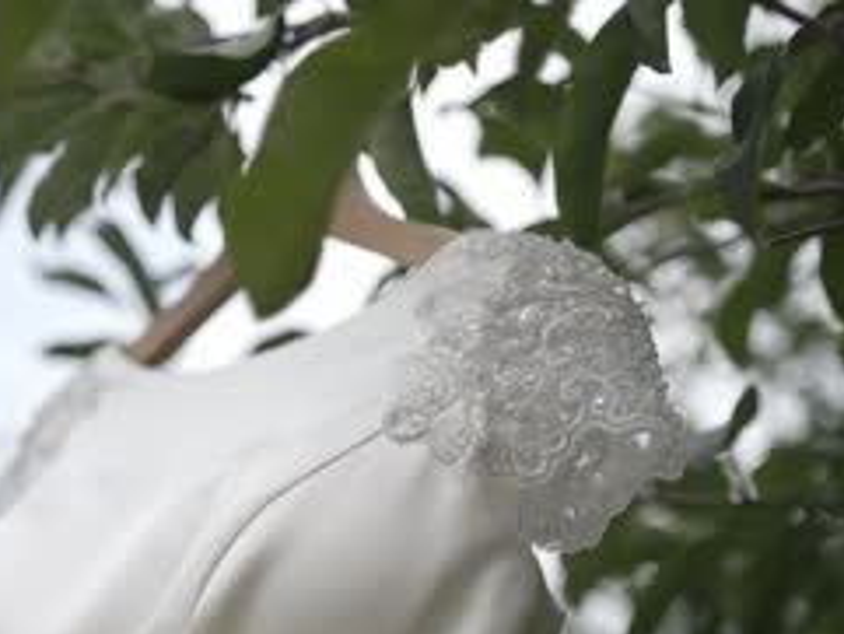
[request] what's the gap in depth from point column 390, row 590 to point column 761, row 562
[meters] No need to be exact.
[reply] 0.4 meters
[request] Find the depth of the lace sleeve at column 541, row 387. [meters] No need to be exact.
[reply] 1.8 meters
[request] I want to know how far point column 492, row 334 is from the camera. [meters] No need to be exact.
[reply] 1.9 meters
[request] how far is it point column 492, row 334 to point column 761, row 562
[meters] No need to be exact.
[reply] 0.5 meters
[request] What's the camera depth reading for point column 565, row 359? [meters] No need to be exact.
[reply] 1.8 meters
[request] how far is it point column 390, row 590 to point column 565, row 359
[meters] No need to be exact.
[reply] 0.2 meters
